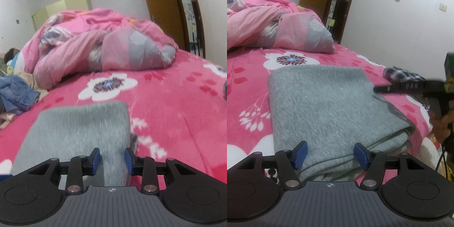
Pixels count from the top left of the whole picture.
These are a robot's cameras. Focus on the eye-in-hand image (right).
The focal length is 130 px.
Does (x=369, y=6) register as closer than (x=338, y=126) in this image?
No

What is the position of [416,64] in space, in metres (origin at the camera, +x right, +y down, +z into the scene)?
(0.864, -0.553, 1.221)

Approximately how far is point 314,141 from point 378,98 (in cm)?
17.0

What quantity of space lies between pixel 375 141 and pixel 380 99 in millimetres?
116

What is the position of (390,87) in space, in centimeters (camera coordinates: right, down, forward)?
(9.1, -4.7, 22.4)

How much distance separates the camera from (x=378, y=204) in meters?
0.047

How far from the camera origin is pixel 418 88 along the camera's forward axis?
183 millimetres

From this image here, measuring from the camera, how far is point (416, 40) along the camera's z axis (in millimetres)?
1127

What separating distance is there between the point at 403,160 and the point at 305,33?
69.5 centimetres

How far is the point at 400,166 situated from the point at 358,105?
6.44 inches

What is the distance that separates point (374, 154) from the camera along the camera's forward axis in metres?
0.101

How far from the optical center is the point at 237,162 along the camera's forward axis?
0.132 meters

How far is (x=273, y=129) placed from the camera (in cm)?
16.8

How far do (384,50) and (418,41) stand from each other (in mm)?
475

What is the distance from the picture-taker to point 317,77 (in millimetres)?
247

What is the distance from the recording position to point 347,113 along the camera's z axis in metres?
0.209

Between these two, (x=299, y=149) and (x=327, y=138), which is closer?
(x=299, y=149)

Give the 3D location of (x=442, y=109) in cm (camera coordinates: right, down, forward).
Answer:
(18.2, -0.8, 18.0)

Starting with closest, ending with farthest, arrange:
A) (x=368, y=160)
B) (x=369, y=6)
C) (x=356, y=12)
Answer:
(x=368, y=160) → (x=369, y=6) → (x=356, y=12)

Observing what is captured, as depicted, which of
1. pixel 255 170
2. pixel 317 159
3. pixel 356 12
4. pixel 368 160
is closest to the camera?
pixel 255 170

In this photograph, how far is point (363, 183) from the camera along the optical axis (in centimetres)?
6.1

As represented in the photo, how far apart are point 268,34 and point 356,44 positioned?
1.558 meters

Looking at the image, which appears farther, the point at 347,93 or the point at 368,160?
the point at 347,93
